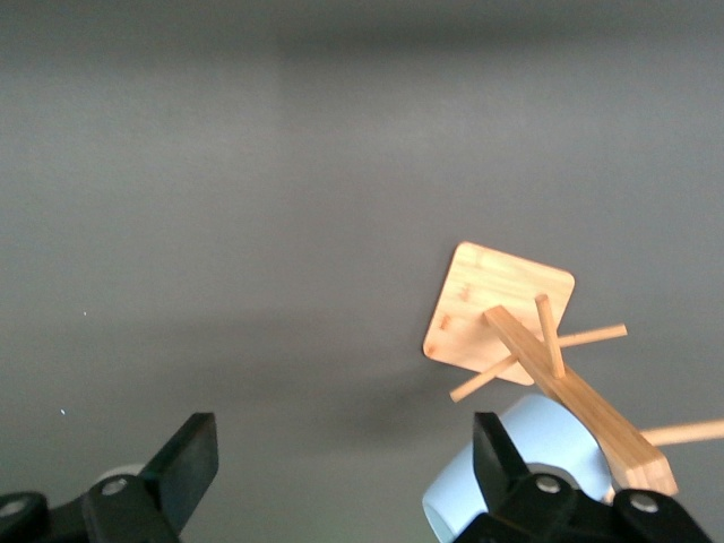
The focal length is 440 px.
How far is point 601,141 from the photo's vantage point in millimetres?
541

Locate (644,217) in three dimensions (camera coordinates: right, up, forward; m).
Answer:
(0.359, 0.071, 0.558)

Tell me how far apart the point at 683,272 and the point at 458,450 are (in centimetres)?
38.6

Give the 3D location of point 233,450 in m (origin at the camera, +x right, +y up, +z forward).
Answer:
(-0.188, -0.254, 0.622)

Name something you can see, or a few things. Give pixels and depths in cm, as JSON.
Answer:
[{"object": "wooden rack", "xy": [532, 338], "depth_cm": 44.1}, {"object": "cup", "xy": [532, 446], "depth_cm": 27.7}, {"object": "bench", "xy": [226, 204], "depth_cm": 55.8}]

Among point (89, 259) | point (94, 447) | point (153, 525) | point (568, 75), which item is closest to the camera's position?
point (153, 525)

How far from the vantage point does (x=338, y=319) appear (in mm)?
586

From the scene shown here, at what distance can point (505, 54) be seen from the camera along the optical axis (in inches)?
20.57

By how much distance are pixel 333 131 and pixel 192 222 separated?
214 millimetres

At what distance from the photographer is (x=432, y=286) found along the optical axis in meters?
0.58

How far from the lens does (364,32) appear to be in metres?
0.52

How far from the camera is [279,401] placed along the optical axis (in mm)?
608

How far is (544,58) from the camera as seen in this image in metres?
0.52

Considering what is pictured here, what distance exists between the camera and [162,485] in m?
0.12

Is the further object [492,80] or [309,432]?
[309,432]

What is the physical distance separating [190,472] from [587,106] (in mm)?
581

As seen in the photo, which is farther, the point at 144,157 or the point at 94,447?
the point at 94,447

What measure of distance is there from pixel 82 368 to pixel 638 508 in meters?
0.68
